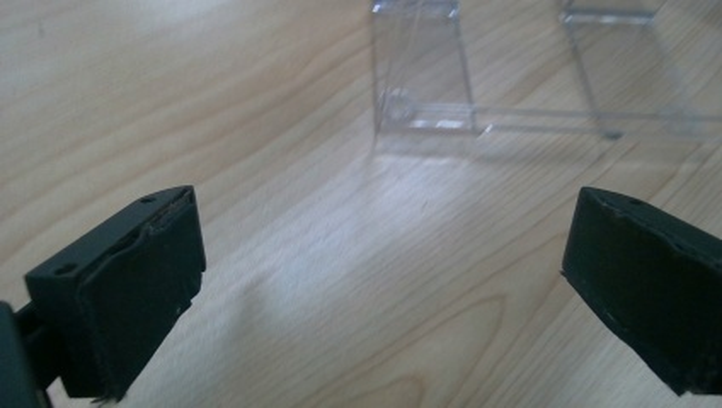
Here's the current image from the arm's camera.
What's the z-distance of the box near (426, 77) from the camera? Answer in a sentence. The range from the camera to the box near (426, 77) is 6.5 in.
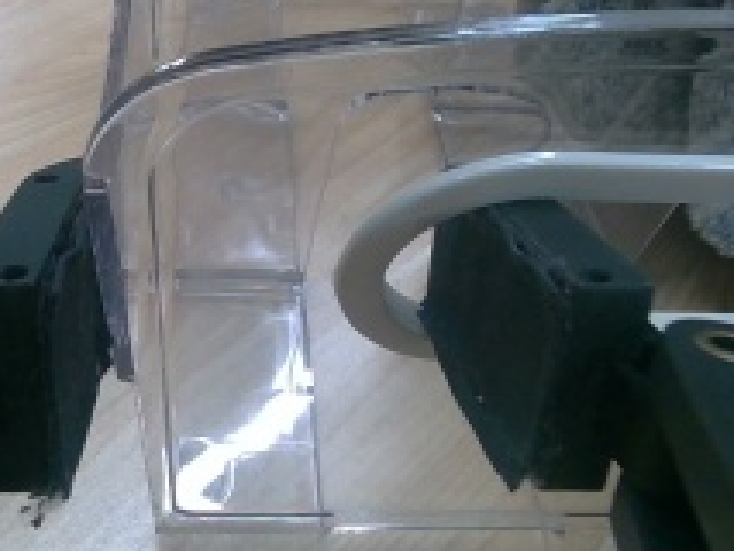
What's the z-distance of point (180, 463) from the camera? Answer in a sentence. The range from the camera to point (180, 463) is 7.6 in.
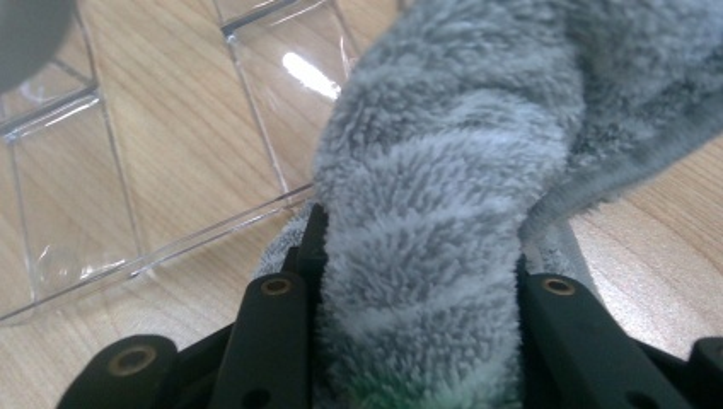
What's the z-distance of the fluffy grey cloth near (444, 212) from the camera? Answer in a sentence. The range from the camera to the fluffy grey cloth near (444, 212) is 2.7 in.
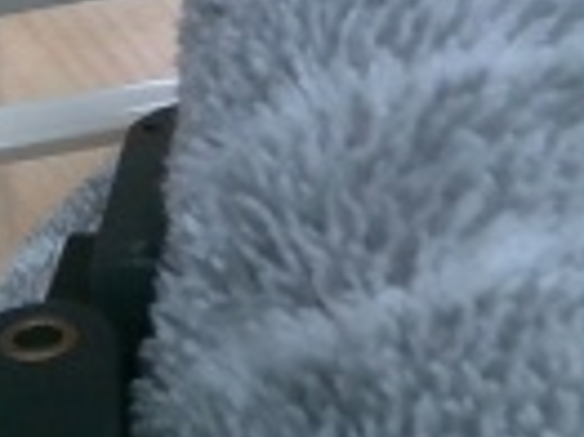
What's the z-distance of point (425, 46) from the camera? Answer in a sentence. The range from the camera to point (425, 46) is 2.8 in.
